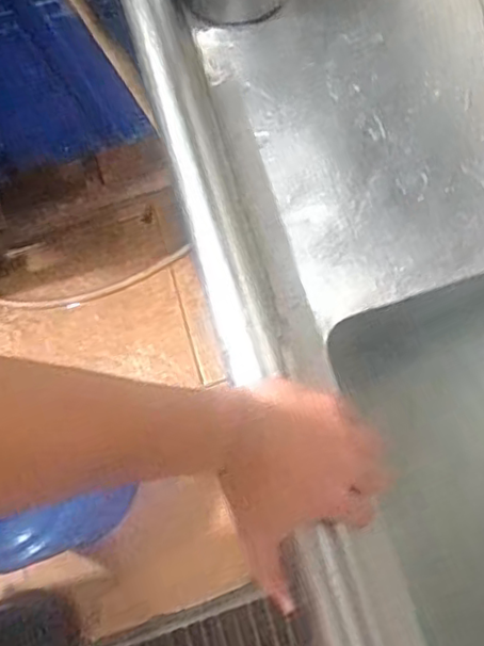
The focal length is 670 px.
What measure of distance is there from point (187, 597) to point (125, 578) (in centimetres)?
11.6

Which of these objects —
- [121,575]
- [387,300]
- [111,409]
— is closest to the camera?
[111,409]

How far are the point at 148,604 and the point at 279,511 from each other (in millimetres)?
927

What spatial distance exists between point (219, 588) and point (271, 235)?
2.928 ft

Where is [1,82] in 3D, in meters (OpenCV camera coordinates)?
(-0.325, -0.328, 0.917)

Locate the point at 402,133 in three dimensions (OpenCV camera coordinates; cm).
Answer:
(14.8, -17.5, 59.1)

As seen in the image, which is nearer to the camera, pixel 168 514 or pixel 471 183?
pixel 471 183

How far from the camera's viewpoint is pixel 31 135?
1057mm

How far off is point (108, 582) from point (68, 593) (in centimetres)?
6.7

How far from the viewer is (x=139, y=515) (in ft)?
4.29

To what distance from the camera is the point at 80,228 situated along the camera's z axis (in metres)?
1.44

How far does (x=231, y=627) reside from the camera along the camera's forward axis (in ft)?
4.49

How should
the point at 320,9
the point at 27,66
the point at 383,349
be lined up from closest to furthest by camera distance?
the point at 320,9 < the point at 383,349 < the point at 27,66

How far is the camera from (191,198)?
56.2cm

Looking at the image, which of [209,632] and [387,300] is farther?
[209,632]

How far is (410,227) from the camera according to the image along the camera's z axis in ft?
1.88

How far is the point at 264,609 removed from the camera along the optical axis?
1.36 metres

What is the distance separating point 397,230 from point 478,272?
79mm

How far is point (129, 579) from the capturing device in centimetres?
129.4

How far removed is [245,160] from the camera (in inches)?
23.43

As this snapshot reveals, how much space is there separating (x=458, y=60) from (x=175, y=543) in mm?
1009

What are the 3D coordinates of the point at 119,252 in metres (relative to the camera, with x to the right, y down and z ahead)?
(-0.248, -0.149, 1.402)
